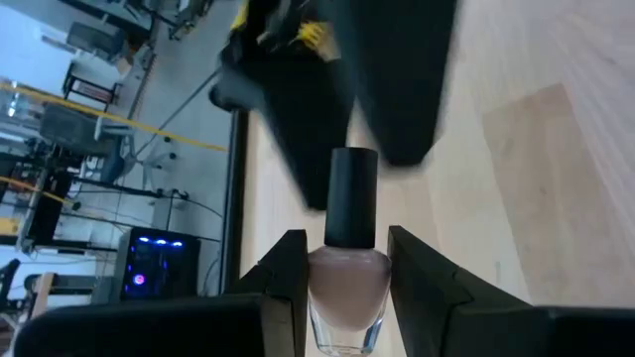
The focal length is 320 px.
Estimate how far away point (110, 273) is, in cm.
219.0
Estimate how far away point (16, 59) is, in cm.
495.4
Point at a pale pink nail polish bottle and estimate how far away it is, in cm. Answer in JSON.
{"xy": [348, 288], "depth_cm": 9.0}
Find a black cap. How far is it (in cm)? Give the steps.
Location: (351, 198)
Edges: (349, 247), (355, 148)
Span in the image = sqrt((355 - 349)**2 + (247 - 148)**2) = 99 px
Actual span ~ 2.9 cm
Distance = focal length * actual span / span in the image = 320 * 2.9 / 99 = 9.4 cm
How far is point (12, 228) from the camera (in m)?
2.067
